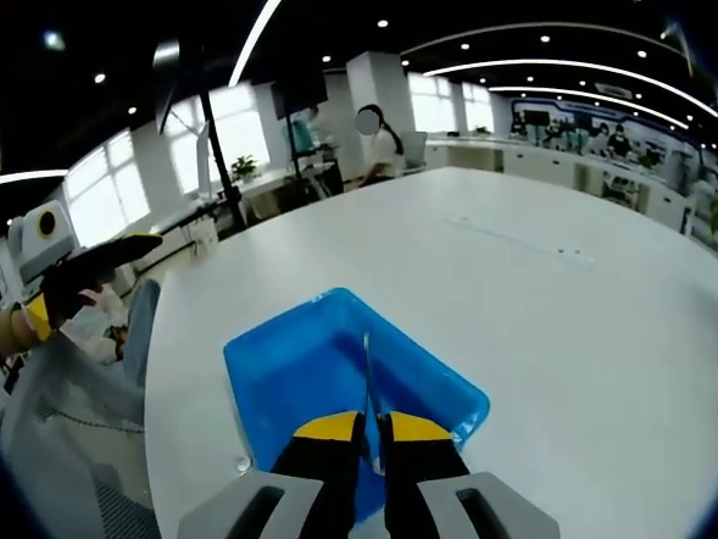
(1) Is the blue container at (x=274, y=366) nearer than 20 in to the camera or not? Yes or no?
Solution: Yes.
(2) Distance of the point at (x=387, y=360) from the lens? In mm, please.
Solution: It's 191 mm away.
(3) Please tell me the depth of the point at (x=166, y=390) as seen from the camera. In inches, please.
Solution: 8 in from the camera.
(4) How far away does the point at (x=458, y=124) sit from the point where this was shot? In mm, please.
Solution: Estimated at 5152 mm.
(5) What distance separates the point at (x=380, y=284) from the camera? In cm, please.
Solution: It's 32 cm away.
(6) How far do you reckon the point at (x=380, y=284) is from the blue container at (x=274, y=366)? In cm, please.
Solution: 17 cm or so.
